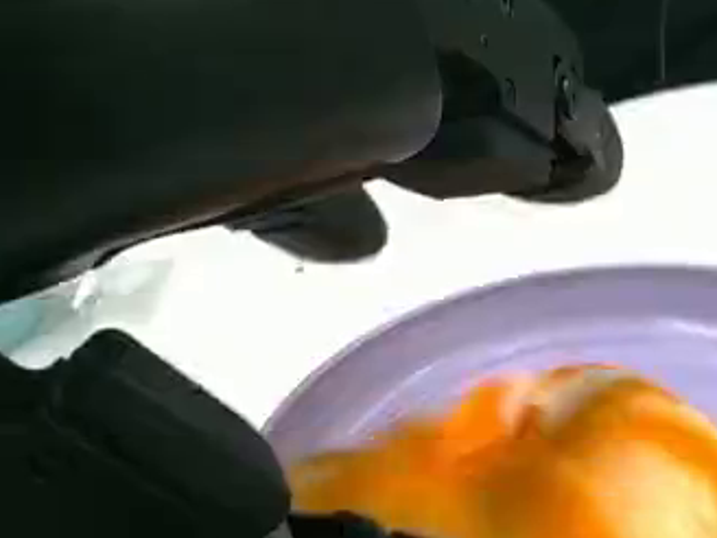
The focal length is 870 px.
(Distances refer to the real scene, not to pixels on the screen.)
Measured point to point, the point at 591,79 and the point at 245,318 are 52.9 centimetres apart.
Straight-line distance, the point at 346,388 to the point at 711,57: 64.8 centimetres.
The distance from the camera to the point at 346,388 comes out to 25.5 centimetres.
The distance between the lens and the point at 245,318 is 35.2 centimetres.
